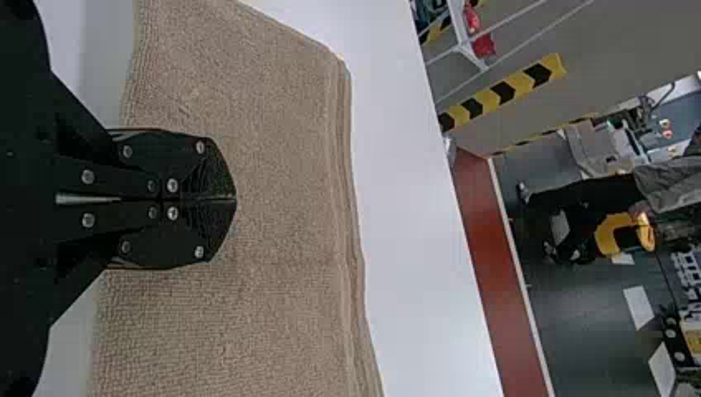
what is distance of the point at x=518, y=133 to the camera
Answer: 244.8 centimeters
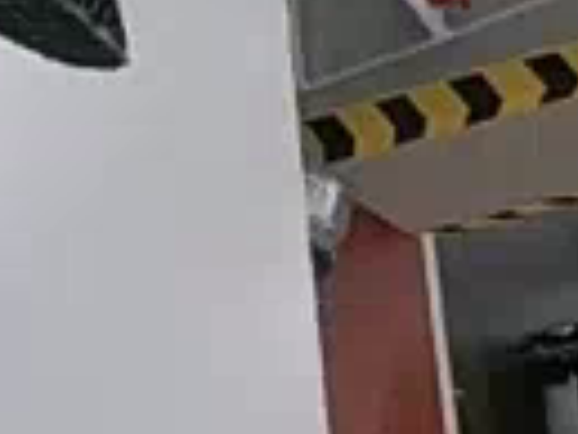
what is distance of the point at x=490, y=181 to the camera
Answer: 266.3 centimeters
